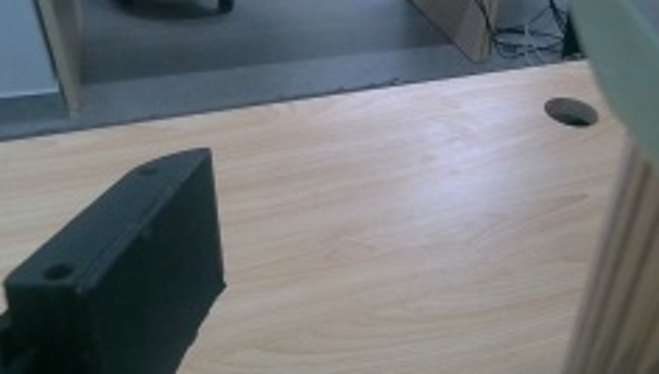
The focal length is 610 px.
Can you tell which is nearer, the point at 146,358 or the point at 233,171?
the point at 146,358

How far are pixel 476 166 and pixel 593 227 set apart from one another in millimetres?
99

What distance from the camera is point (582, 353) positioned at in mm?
221

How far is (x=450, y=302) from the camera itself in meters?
0.358

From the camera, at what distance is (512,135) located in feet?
1.626

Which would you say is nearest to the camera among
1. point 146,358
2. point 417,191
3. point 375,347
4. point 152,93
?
point 146,358

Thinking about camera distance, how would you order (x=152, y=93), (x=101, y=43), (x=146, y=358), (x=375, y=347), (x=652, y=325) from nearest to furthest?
(x=146, y=358) < (x=652, y=325) < (x=375, y=347) < (x=152, y=93) < (x=101, y=43)

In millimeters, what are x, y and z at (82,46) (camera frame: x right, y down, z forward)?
(-715, -415, 1836)

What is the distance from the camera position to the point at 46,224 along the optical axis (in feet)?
1.331

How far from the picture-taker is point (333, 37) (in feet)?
6.292

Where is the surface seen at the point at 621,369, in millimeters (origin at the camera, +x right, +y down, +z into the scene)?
(96, 61, 194)

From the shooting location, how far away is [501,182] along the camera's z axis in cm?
44.8

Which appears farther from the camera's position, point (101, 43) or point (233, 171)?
point (101, 43)

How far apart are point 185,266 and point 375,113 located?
44.1 centimetres

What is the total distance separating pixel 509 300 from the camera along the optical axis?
361 millimetres

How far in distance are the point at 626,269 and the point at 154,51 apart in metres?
1.793

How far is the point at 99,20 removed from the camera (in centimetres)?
196.3

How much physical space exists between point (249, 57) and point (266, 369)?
5.152 feet

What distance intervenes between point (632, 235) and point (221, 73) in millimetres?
1632

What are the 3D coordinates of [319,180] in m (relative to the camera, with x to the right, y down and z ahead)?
(-0.006, -0.006, 0.445)

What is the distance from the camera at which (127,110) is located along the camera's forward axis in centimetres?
158.3

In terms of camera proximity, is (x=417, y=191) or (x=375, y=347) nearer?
(x=375, y=347)

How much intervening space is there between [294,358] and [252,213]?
0.119 m
